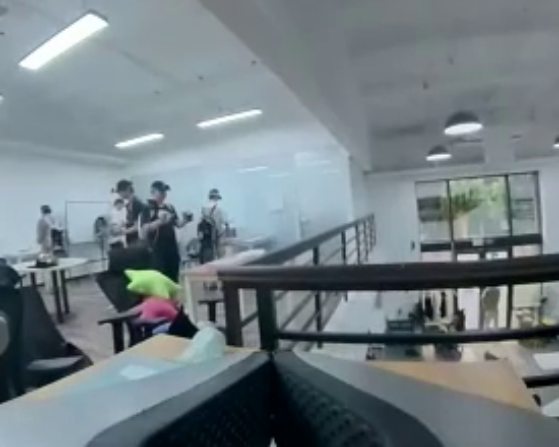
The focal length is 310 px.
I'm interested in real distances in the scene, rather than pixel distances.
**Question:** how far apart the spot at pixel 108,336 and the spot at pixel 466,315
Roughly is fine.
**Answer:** 729 cm.

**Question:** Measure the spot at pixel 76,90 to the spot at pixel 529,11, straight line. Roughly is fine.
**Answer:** 690 cm.

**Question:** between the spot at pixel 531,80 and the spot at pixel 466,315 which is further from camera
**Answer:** The spot at pixel 466,315.

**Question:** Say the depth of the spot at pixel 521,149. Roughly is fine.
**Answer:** 553 cm.

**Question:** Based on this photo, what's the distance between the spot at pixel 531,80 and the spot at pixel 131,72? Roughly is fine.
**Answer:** 690 cm.

